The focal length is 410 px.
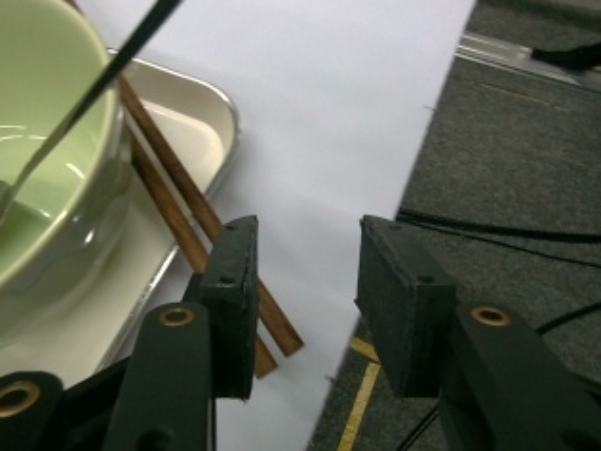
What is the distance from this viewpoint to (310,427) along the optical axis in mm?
132

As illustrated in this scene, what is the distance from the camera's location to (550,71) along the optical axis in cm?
101.0

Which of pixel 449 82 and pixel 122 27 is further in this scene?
pixel 449 82

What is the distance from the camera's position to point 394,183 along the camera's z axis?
172mm

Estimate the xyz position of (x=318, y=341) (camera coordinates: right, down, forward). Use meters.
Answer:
(0.006, 0.040, 0.144)

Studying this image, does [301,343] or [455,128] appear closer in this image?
[301,343]

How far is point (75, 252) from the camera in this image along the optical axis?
0.101 meters

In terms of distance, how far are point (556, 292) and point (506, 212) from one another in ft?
0.576

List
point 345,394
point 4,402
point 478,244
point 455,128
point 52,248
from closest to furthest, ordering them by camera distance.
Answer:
point 4,402
point 52,248
point 345,394
point 478,244
point 455,128

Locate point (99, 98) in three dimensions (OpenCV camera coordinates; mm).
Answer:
(-53, -33, 105)

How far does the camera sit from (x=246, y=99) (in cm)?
18.8

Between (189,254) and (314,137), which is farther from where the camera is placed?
(314,137)

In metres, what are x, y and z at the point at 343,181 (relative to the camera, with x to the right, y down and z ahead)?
(0.017, -0.018, 0.172)

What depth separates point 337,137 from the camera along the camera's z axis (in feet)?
0.592

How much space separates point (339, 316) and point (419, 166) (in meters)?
0.815

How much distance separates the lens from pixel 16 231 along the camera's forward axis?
145 millimetres

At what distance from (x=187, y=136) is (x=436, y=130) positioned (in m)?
0.870

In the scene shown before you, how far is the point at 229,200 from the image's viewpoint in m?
0.167

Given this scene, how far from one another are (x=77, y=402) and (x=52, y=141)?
8.5 centimetres

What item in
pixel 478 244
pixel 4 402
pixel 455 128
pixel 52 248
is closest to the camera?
pixel 4 402

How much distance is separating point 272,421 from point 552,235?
87.6cm

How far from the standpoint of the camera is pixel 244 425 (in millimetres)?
131

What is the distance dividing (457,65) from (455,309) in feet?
3.630
